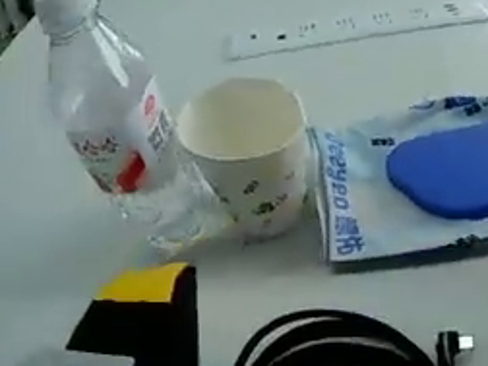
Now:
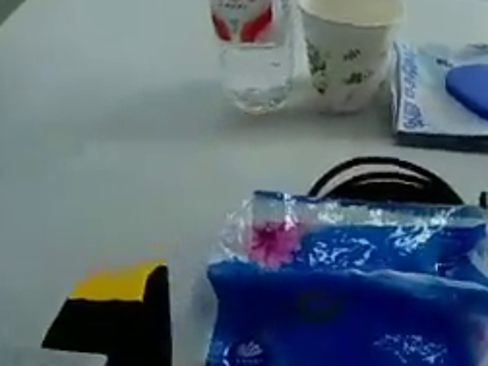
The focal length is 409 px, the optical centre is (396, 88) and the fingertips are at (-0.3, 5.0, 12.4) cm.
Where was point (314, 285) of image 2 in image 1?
out of view
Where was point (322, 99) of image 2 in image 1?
[239, 227]
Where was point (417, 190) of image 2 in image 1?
[357, 349]
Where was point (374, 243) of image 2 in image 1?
out of view
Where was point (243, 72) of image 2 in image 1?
[143, 214]
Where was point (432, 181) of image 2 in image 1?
[376, 330]
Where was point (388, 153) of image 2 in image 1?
[320, 299]
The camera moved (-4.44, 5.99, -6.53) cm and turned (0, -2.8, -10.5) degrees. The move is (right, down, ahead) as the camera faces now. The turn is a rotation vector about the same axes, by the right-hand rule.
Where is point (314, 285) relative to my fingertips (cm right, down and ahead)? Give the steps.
Match in image 1: out of view, so can't triangulate
Estimated depth ≈ 16.0 cm
Right of the camera ≈ -3.5 cm
Down from the camera ≈ 8.5 cm
Offset = (right, down, depth) - fingertips = (-3.5, 8.5, 16.0) - (-0.3, 5.0, 12.4) = (-3.2, 3.5, 3.6) cm
Between the fingers? no
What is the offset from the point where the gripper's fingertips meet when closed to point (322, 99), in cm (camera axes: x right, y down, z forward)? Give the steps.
Match in image 1: (239, 227)
Lens distortion: too large to triangulate
Estimated depth ≈ 30.3 cm
Right of the camera = (x - centre x) · depth / focal length = (322 - 396) · 30.3 / 409 = -5.5 cm
Down from the camera = (y - centre y) · depth / focal length = (99 - 88) · 30.3 / 409 = 0.8 cm
Offset = (right, down, depth) - fingertips = (-5.5, 0.8, 30.3) - (-0.3, 5.0, 12.4) = (-5.2, -4.2, 17.9) cm
Between the fingers? no
